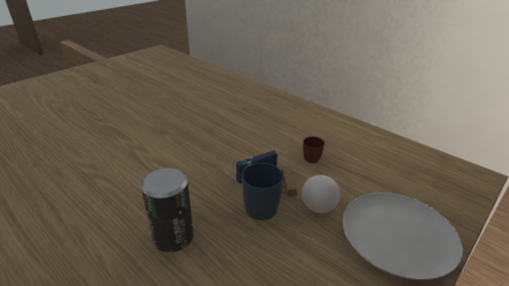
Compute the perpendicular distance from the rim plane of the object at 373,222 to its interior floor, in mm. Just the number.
13
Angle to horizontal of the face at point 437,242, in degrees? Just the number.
0
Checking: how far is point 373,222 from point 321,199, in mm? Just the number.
104
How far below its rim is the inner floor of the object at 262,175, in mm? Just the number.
74
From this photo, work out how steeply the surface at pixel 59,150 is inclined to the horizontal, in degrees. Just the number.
0
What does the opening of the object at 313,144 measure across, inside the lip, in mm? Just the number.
44
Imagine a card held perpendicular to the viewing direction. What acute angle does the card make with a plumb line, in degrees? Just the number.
33
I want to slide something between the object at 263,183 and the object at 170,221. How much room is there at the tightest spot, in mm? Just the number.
93
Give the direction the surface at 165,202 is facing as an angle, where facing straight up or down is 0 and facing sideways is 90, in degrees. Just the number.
90
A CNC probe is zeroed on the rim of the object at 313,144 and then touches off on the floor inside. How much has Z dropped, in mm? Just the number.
35
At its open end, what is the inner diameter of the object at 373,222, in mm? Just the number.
181
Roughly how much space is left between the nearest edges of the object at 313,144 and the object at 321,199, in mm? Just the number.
97
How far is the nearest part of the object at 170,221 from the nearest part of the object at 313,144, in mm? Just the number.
288
